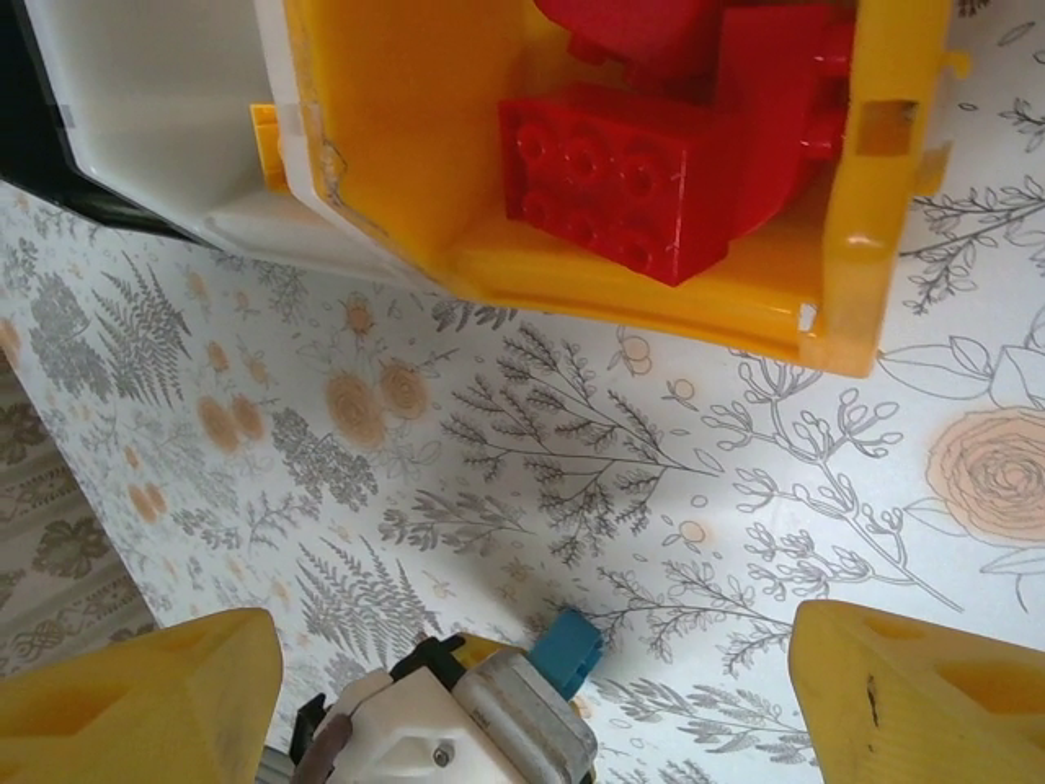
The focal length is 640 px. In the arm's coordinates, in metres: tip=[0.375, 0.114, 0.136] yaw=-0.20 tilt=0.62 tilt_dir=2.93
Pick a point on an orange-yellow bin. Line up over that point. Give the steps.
Orange-yellow bin: pixel (404, 80)
Where the gripper would land: (777, 364)
Error right in the picture: about -0.081 m
Error up in the picture: about 0.076 m
Picture right, in the arm's axes = (cos(yaw), sin(yaw)) = (cos(-0.20), sin(-0.20)) = (0.980, -0.199)
Picture up, in the arm's axes = (-sin(yaw), cos(yaw)) = (0.199, 0.980)
Move = error right * picture right + error up * picture up = -0.081 * (0.980, -0.199) + 0.076 * (0.199, 0.980) = (-0.064, 0.091) m
Goal = tip + move = (0.375, 0.114) + (-0.064, 0.091) = (0.311, 0.205) m
Length of the move = sqrt((-0.064)^2 + 0.091^2) = 0.111 m
Lined up to begin with (within 0.02 m)? 0.111 >= 0.02, so no
